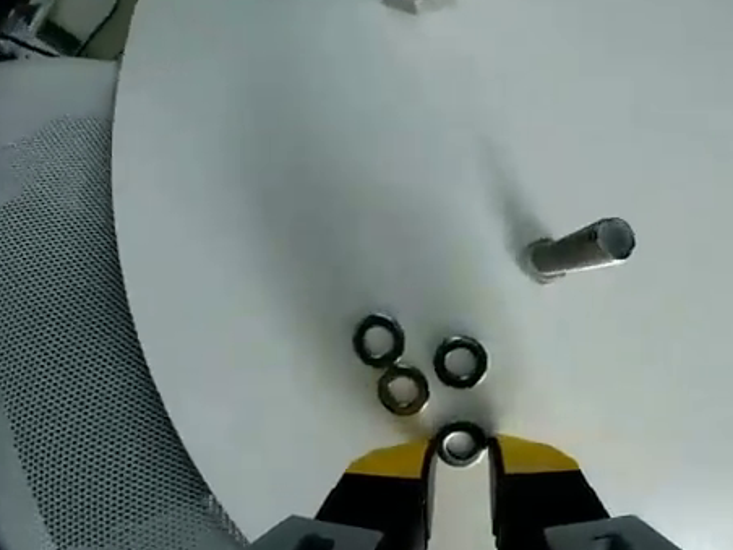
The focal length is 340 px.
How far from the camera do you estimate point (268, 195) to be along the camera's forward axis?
137 millimetres

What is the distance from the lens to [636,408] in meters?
0.097

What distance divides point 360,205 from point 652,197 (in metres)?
0.117

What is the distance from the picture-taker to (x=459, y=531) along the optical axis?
0.113m

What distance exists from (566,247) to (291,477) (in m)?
0.141

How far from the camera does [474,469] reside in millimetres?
112

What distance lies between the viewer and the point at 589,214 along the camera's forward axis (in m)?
0.106

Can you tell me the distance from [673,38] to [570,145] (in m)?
0.113

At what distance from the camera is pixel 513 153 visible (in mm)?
114

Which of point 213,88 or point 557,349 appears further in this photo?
point 213,88

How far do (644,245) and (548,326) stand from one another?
0.170ft

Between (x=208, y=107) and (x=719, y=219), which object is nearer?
(x=719, y=219)

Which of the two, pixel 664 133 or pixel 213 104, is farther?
pixel 213 104

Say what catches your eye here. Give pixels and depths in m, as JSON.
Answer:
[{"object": "slim threaded stud", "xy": [584, 250], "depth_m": 0.063}, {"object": "white worktop", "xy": [683, 93], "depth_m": 0.093}]

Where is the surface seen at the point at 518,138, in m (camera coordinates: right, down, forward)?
(0.055, -0.053, 0.113)

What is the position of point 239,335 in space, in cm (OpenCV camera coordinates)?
(-5.5, 2.4, 13.8)

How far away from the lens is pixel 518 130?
0.372ft

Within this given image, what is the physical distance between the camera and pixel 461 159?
118mm
